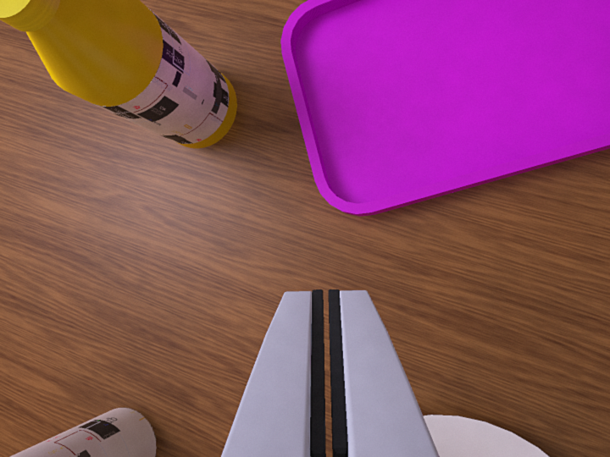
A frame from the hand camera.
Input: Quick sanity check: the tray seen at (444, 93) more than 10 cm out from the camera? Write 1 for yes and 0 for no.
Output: 1
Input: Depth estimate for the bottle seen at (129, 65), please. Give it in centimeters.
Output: It's roughly 24.5 cm from the lens.
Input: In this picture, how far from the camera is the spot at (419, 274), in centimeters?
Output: 32.1 cm.
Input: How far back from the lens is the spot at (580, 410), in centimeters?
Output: 29.2 cm, roughly.
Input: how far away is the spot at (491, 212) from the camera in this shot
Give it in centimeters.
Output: Estimated at 31.2 cm.
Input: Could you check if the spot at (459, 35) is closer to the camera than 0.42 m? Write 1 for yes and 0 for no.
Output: 1
